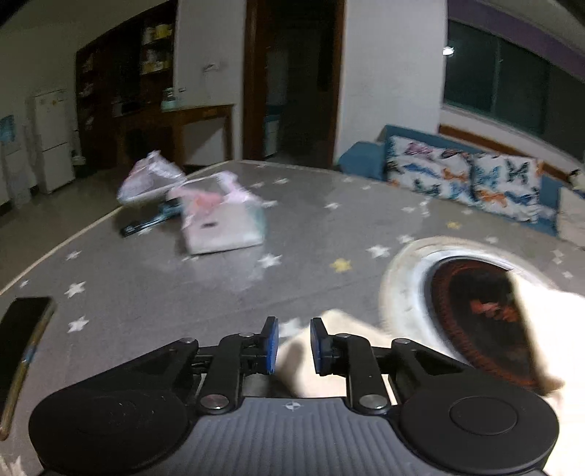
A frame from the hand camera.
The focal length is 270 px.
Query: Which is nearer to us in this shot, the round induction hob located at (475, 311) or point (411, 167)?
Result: The round induction hob located at (475, 311)
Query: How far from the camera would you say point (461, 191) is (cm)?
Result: 153.0 cm
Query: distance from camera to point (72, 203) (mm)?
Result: 2220 mm
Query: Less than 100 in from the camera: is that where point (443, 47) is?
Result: Yes
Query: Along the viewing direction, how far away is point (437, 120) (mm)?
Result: 1696 mm
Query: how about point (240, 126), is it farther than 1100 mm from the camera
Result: Yes
